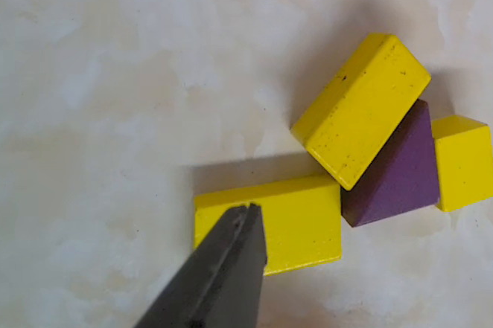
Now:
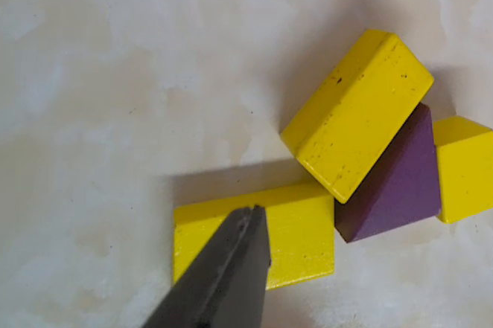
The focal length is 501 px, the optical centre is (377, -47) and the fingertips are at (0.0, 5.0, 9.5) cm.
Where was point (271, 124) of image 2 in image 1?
[283, 120]
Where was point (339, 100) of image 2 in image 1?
[344, 95]
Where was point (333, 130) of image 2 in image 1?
[338, 122]
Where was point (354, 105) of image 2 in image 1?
[357, 100]
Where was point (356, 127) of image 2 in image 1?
[359, 119]
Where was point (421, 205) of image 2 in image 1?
[421, 194]
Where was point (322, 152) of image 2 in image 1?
[329, 142]
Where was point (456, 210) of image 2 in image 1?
[453, 198]
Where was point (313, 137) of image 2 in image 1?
[320, 128]
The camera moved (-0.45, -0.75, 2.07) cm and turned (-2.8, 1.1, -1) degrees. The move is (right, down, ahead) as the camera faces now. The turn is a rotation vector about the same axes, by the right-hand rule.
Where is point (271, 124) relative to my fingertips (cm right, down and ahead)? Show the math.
Same point in image 1: (283, 120)
Lens distortion: small
With the camera's turn undone = (283, 120) rotated by (2.8, -1.1, 1) degrees = (272, 92)
Shift in y = 92 − 124 = -32 px
Pixels from centre = 92 − (-47) = 139 px
Depth = (focal length × move down − pixels from centre × move ahead) / shift = (501 × (-0.75) − 139 × 2.07) / (-32) = (-375.75 − 287.73) / (-32) = -663.48 / (-32) = 20.7 cm
Right of the camera ≈ -4.4 cm
Down from the camera ≈ 6.7 cm
Offset = (right, down, depth) − fingertips = (-4.4, 6.7, 20.7) − (0.0, 5.0, 9.5) = (-4.4, 1.7, 11.2) cm
Between the fingers? no
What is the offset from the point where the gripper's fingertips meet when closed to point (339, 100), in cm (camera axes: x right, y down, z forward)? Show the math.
Same point in image 1: (344, 95)
Lens distortion: small
With the camera's turn undone = (344, 95) rotated by (2.8, -1.1, 1) degrees = (333, 68)
Shift in y = 68 − 100 = -32 px
Pixels from centre = 68 − (-47) = 115 px
Depth = (focal length × move down − pixels from centre × move ahead) / shift = (501 × (-0.75) − 115 × 2.07) / (-32) = (-375.75 − 238.05) / (-32) = -613.8 / (-32) = 19.2 cm
Right of the camera ≈ -1.5 cm
Down from the camera ≈ 5.3 cm
Offset = (right, down, depth) − fingertips = (-1.5, 5.3, 19.2) − (0.0, 5.0, 9.5) = (-1.5, 0.3, 9.7) cm
Between the fingers? no
